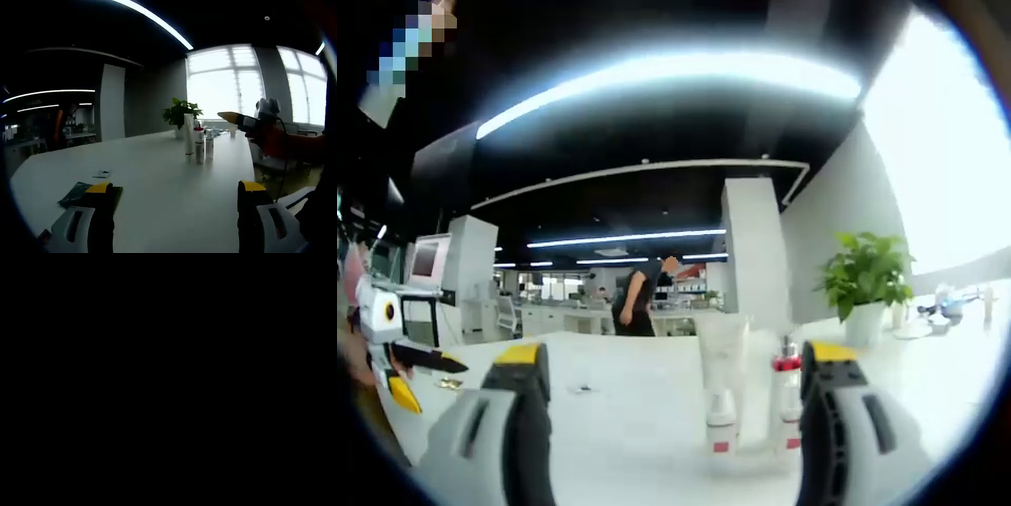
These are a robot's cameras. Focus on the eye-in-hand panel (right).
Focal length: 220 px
[request] I need to know which of point (x=748, y=192) and point (x=747, y=132) is farther from the camera.
[reply] point (x=748, y=192)
[request] Work out how far point (x=801, y=167) is from point (x=840, y=117). In meters, please. No need to be exact.
[reply] 1.0 metres
[request] I'd like the distance from the camera to point (x=764, y=235). In meters, please. No need to be exact.
[reply] 2.9 metres
[request] How far is point (x=840, y=117) from where the picture was taken (meters)? No need to be exact.
[reply] 1.6 metres
[request] Depth estimate for point (x=801, y=167), please. In meters, please. No need to be exact.
[reply] 2.6 metres
